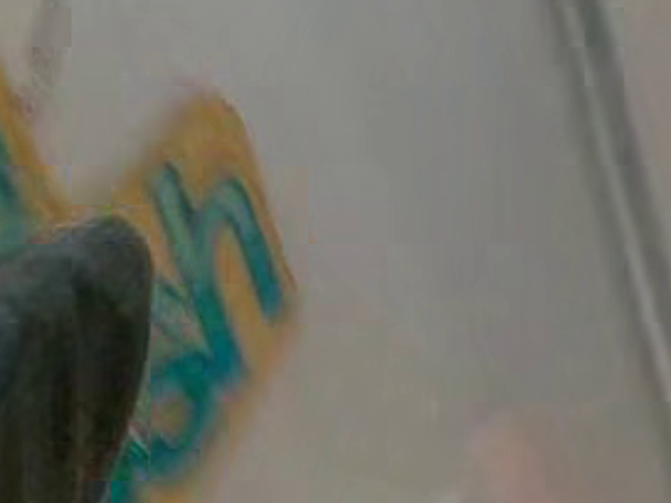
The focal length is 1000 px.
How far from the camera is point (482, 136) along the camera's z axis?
1.225 ft

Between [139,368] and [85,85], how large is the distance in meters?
0.194

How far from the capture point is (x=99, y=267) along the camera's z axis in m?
0.090

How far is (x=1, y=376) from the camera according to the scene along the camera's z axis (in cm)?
7.1

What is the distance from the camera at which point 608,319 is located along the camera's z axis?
1.447 ft

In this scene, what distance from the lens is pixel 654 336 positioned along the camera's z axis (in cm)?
46.0

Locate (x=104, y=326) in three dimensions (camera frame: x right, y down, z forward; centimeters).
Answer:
(-2.0, 0.7, 9.0)

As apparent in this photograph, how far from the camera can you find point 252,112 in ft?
1.030

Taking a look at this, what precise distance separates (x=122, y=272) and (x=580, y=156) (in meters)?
0.334

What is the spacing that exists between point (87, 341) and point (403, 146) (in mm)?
274

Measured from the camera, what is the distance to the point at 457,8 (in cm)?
34.9

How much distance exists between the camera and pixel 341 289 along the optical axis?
1.165 feet

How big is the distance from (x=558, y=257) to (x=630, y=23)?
101 mm

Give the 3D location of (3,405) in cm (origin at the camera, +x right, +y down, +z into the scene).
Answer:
(-2.3, 1.0, 7.0)

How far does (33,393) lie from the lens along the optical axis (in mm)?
75

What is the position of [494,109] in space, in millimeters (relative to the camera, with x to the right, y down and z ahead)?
(61, -54, 373)
